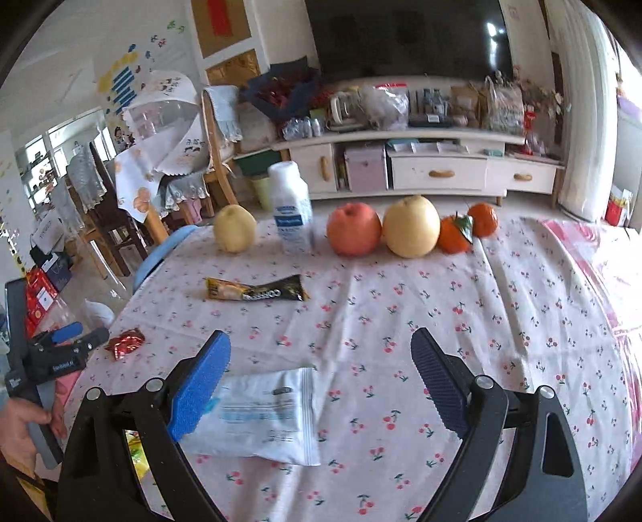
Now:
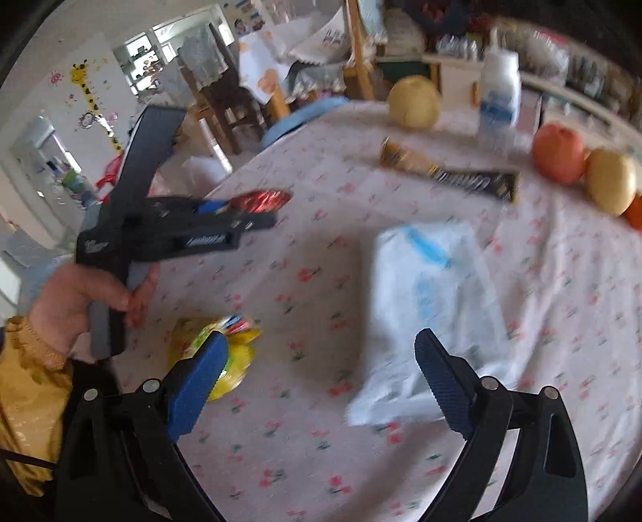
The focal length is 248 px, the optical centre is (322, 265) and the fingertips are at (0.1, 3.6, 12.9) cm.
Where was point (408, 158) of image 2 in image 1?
[223, 289]
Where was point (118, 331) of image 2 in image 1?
[53, 443]
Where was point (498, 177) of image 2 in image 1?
[286, 285]
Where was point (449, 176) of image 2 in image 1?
[252, 295]
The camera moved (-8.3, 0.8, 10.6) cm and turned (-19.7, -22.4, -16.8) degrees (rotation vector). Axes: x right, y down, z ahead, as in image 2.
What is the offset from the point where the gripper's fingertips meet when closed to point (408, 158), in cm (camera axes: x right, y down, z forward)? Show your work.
Same point in image 1: (223, 289)
Lens distortion: too large to triangulate
Estimated depth: about 23.0 cm
Right of the camera: about 8.9 cm
Down from the camera: about -11.2 cm
From the fingertips = (right, down, depth) - fingertips = (8.9, -11.2, 23.0) - (0.1, 3.6, 12.9) = (8.8, -14.8, 10.1) cm
Would the fingertips close on that exact spot? no
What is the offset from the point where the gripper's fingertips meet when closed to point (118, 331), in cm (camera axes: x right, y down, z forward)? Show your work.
Same point in image 1: (53, 443)
Lens distortion: too large to triangulate
Estimated depth: about 15.5 cm
Right of the camera: about -17.8 cm
Down from the camera: about 5.8 cm
From the fingertips = (right, down, depth) - fingertips = (-17.8, 5.8, 15.5) - (0.1, 3.6, 12.9) = (-17.9, 2.2, 2.6) cm
Would the fingertips close on that exact spot? no
